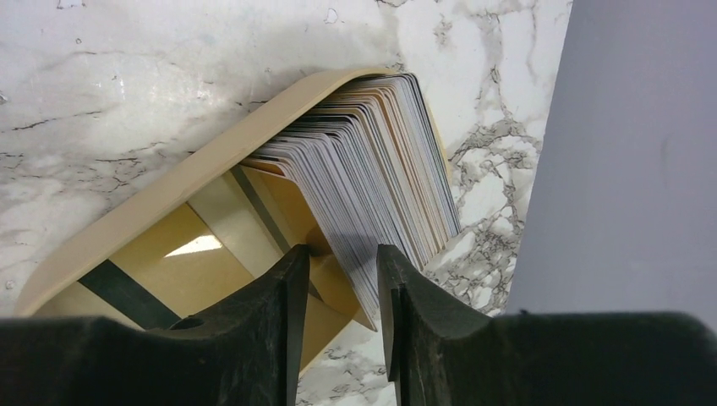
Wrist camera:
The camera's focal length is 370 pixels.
Pixel (x=542, y=44) and pixel (x=31, y=60) differ in depth, and the closer of them is pixel (x=31, y=60).
Pixel (x=169, y=35) sits 14.0 cm from the camera.
From where the picture was taken, pixel (x=519, y=252) is about 37.5 cm away.
Pixel (x=124, y=157) has a depth from the camera of 14.2 cm.
